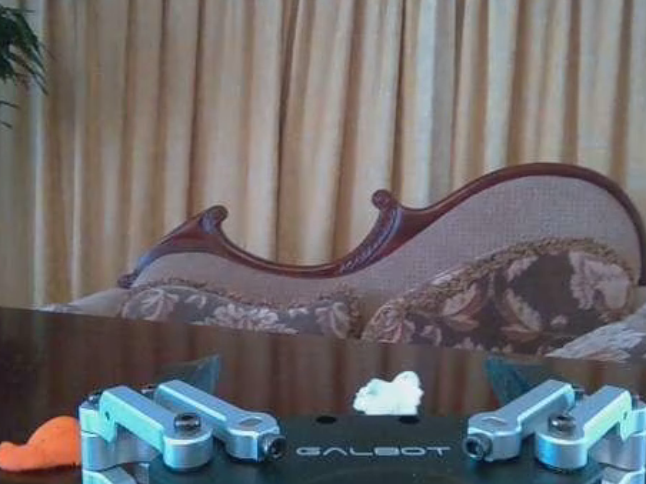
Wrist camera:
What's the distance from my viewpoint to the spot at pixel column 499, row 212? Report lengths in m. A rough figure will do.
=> The spot at pixel column 499, row 212 sits about 1.7 meters away.
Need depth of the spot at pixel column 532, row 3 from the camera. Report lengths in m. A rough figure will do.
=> The spot at pixel column 532, row 3 sits about 2.2 meters away.
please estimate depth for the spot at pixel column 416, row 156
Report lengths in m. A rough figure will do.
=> Close to 2.3 meters.
